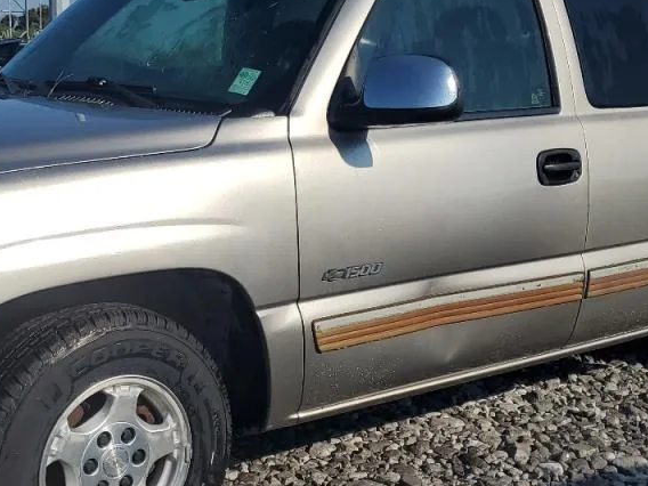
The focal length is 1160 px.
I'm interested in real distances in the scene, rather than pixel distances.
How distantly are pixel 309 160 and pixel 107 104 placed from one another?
28.1 inches

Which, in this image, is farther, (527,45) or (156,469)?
(527,45)

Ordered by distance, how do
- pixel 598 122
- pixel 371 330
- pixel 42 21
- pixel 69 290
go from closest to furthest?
pixel 69 290
pixel 371 330
pixel 598 122
pixel 42 21

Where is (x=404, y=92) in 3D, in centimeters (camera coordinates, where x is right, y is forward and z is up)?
(24, 353, 45)

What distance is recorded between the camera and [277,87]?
11.8ft

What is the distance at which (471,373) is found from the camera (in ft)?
13.6

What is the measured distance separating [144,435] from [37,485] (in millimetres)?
359

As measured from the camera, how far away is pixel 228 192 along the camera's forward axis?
3.30m

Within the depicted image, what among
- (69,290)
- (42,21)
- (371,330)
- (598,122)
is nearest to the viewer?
(69,290)

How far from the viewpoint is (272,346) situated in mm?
3463

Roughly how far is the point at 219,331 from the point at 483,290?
3.18 ft

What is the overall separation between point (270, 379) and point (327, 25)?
1.13m

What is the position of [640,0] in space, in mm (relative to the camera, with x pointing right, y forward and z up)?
(1282, 4812, 981)

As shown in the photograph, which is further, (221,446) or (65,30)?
(65,30)

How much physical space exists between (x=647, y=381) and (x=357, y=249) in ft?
8.37

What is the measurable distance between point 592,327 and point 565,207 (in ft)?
1.89

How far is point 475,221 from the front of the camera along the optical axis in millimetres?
3904

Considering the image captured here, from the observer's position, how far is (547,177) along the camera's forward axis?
4132mm

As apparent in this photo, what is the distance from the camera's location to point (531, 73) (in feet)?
14.0

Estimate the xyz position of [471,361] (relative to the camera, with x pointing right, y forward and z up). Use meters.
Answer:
(0.52, 4.10, -0.42)

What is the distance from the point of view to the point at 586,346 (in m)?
4.57

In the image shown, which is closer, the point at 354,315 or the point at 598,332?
the point at 354,315

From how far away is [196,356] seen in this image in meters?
3.27
